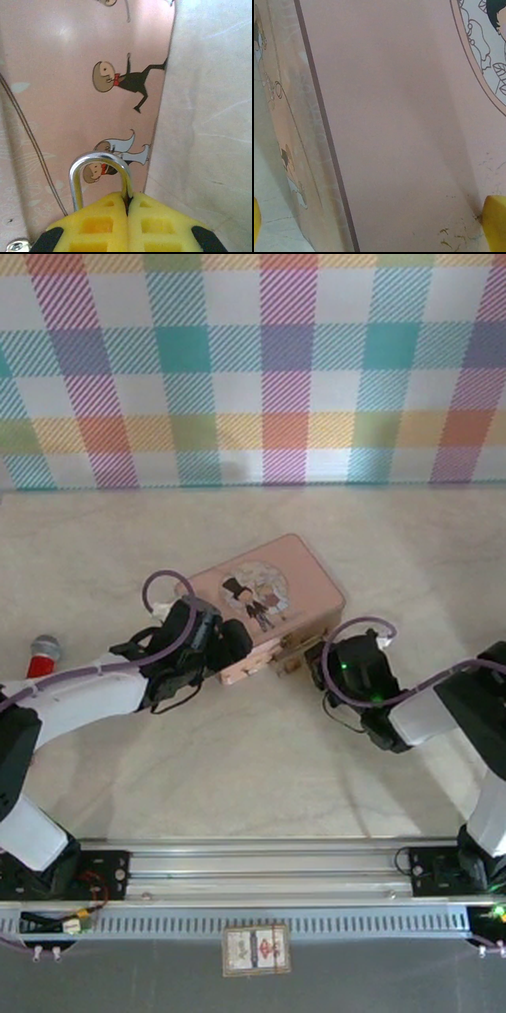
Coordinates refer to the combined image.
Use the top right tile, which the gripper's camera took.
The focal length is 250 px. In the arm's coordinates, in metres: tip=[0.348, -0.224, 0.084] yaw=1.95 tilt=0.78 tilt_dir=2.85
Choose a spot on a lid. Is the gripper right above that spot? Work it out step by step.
Lid: pixel (409, 89)
Spot straight below the gripper: (370, 210)
Error right in the image: about 0.001 m
Error up in the image: about 0.041 m
Image right, in the arm's axes = (cos(yaw), sin(yaw)) = (cos(1.95), sin(1.95)) = (-0.370, 0.929)
Image up, in the arm's axes = (-sin(yaw), cos(yaw)) = (-0.929, -0.370)
Move = error right * image right + error up * image up = 0.001 * (-0.370, 0.929) + 0.041 * (-0.929, -0.370) = (-0.038, -0.014) m
New position = tip + move = (0.348, -0.224) + (-0.038, -0.014) = (0.310, -0.238) m
Distance to move = sqrt((-0.038)^2 + (-0.014)^2) = 0.040 m
Lined up (within 0.02 m)? 0.040 >= 0.02, so no
